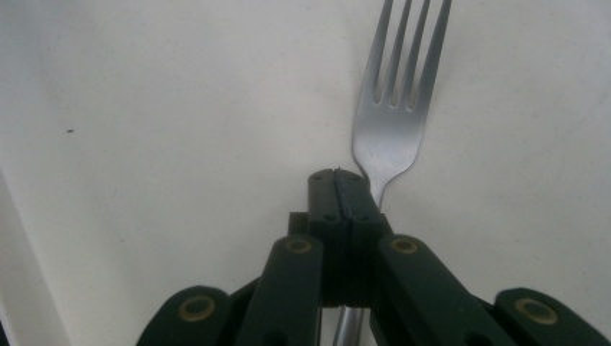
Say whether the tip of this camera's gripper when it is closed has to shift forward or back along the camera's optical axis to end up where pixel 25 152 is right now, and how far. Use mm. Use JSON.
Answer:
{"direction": "forward", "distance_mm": 20}

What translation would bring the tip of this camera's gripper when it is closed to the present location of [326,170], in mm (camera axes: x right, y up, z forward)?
(-1, 7, 1)

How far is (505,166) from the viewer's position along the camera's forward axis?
10.5 centimetres

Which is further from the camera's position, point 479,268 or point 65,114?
point 65,114

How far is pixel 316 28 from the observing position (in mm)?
119

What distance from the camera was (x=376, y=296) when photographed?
73 millimetres

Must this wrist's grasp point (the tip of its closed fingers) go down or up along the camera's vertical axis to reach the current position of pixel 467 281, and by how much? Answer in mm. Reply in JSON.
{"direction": "down", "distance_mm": 30}

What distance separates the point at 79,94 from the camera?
131mm

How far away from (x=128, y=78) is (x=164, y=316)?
0.110 m

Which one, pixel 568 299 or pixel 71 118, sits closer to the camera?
pixel 568 299

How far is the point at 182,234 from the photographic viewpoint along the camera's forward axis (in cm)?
11.9

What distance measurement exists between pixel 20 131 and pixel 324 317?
0.148 meters

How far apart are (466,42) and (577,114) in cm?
4.4

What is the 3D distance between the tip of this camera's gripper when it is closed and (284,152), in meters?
0.022

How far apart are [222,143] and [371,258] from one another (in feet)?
0.239

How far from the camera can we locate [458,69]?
0.111 m

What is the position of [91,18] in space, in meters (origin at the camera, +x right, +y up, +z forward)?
(-0.092, 0.067, 0.134)

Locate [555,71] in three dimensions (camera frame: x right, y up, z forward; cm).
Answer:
(8.6, 3.5, 10.6)

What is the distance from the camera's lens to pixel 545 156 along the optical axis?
10.4cm

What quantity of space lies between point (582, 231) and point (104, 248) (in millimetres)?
171

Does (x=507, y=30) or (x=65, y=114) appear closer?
(x=507, y=30)

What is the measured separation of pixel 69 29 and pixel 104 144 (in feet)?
0.181

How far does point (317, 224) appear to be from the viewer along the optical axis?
75mm

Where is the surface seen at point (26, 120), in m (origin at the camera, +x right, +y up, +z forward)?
(-0.120, 0.023, 0.134)

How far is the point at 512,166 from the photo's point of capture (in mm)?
105
